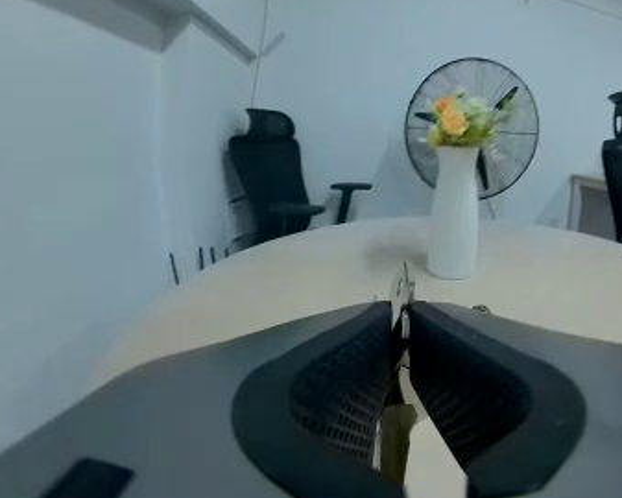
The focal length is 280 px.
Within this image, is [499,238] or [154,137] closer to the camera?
[499,238]

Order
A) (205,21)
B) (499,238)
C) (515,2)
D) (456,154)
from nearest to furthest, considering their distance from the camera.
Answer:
(456,154)
(499,238)
(205,21)
(515,2)

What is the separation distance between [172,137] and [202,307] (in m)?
0.806

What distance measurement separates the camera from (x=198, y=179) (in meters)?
1.181

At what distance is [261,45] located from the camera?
1411 mm

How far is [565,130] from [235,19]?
232.0 cm

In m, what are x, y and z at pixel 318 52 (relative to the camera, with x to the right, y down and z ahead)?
(-0.018, -1.176, 1.439)

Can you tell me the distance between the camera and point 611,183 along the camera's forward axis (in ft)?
2.025

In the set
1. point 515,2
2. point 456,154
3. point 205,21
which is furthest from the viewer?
point 515,2

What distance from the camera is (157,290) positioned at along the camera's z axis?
1105 millimetres

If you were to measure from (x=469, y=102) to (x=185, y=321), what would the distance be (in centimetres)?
56.4

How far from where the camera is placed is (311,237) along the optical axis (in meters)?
0.764

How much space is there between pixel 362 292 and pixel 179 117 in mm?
942

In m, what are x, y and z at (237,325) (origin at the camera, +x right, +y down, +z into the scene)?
(-0.109, 0.113, 0.434)

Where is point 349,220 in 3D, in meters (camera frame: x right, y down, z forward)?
(0.249, -0.184, 1.839)

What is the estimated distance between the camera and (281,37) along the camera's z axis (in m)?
1.430

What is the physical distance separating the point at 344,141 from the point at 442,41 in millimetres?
934

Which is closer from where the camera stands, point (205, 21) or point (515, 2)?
point (205, 21)

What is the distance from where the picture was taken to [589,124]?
1.293 m

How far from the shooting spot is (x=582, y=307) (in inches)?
12.41

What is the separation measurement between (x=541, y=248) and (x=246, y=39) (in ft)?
5.172

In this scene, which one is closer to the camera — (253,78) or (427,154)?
(427,154)

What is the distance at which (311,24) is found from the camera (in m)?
1.374
